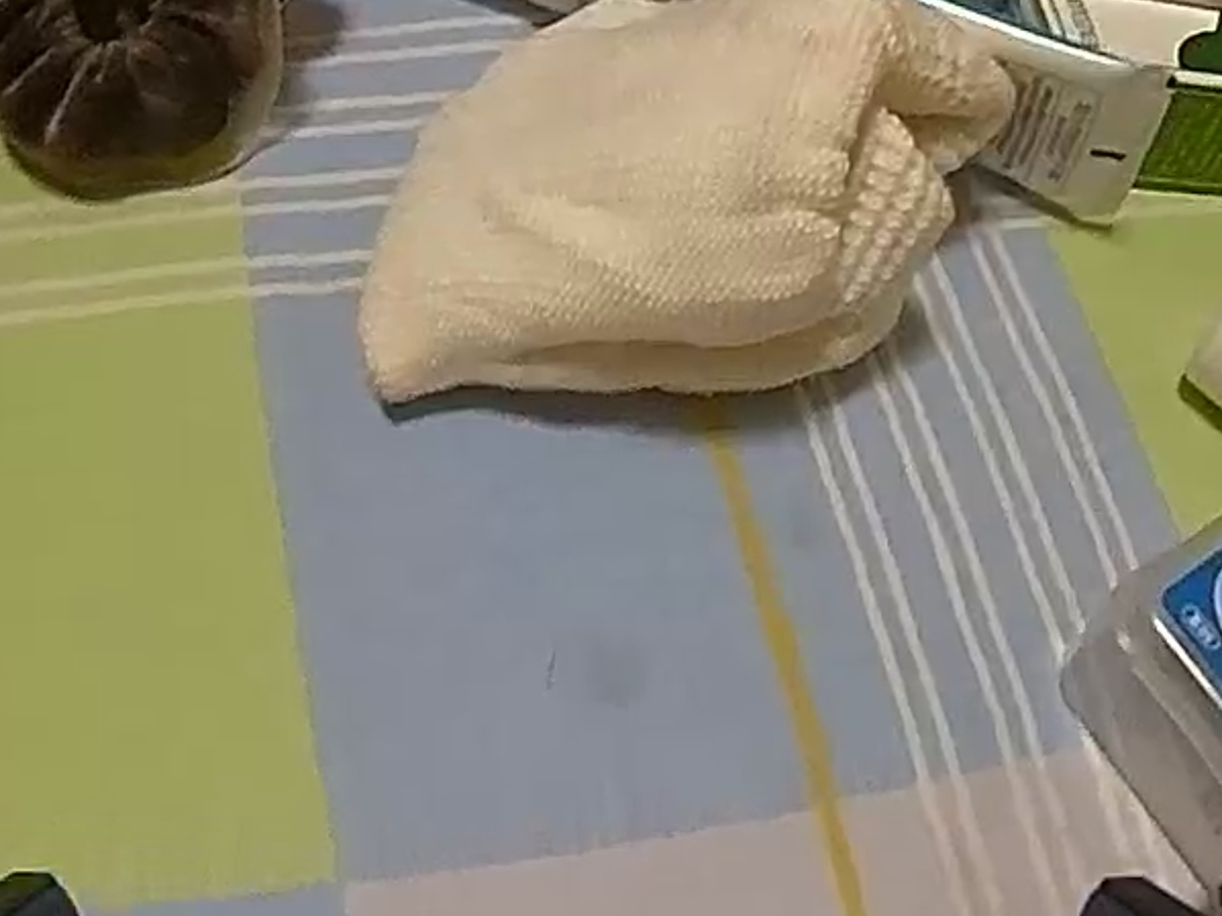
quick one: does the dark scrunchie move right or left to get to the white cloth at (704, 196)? right
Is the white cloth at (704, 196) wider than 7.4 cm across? no
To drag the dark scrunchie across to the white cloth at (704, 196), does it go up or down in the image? down
